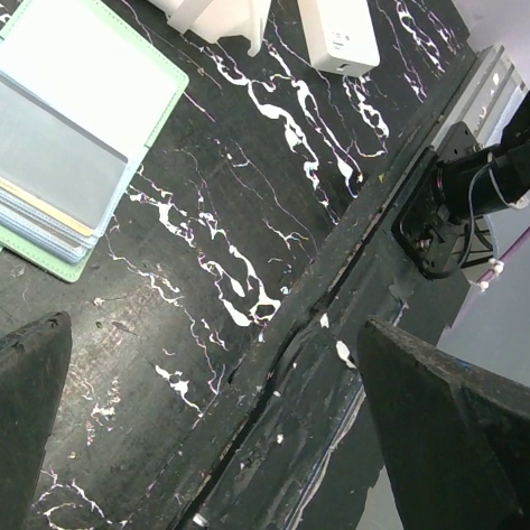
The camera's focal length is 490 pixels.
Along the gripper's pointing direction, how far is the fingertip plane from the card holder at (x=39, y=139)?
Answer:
13.7 centimetres
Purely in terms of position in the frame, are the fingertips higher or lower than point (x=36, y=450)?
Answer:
higher
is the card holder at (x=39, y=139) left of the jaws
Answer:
yes
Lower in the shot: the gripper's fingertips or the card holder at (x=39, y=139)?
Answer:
the gripper's fingertips
